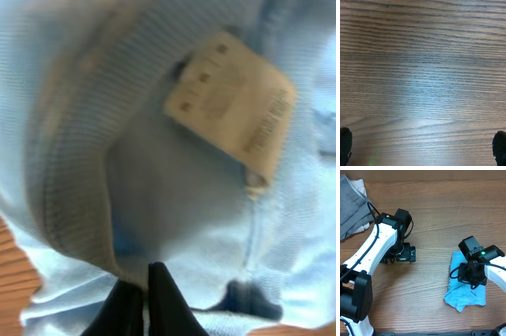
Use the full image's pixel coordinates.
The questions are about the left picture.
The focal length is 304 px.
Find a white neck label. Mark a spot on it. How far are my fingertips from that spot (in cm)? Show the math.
Where the fingertips would meet: pixel (144, 278), depth: about 9.5 cm
White neck label: pixel (231, 98), depth: about 12.3 cm
Ahead = object depth - fingertip depth = 12.3 - 9.5 = 2.8 cm
Right of the fingertips: about 3.5 cm
Down from the fingertips: about -6.3 cm
Distance = sqrt(ahead^2 + right^2 + down^2) = sqrt(2.8^2 + 3.5^2 + (-6.3)^2) = 7.7 cm
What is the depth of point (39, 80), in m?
0.13
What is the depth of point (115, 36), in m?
0.12
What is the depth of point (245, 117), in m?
0.12
